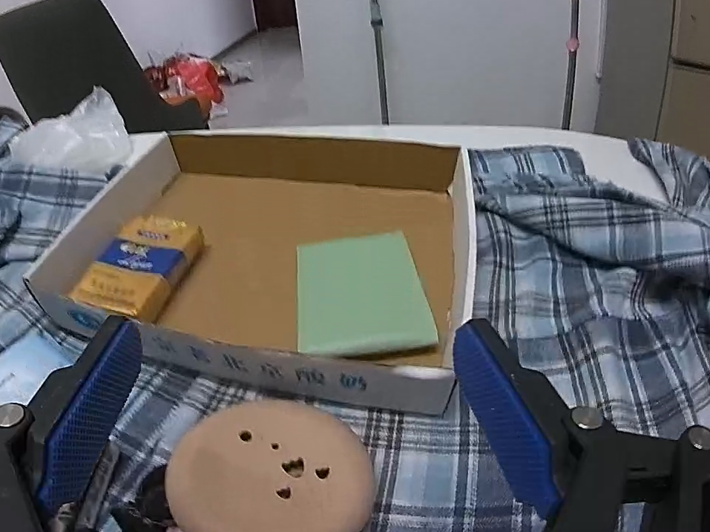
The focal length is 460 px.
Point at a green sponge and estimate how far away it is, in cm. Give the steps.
Pixel: (364, 294)
Edges: (297, 304), (423, 290)
Apparent size = √((423 − 297)² + (304 − 290)²) = 127 px
Real size ≈ 6.9 cm
Distance from the camera = focal length × real size / apparent size = 460 × 6.9 / 127 = 25.0 cm
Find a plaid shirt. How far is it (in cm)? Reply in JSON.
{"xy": [592, 297], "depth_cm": 21.3}
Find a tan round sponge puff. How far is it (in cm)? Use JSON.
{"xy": [271, 484], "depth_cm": 14.9}
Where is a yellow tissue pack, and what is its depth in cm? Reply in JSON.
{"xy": [139, 268], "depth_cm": 26.5}
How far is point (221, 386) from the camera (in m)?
0.215
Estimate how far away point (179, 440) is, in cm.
16.8
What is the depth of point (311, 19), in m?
1.312
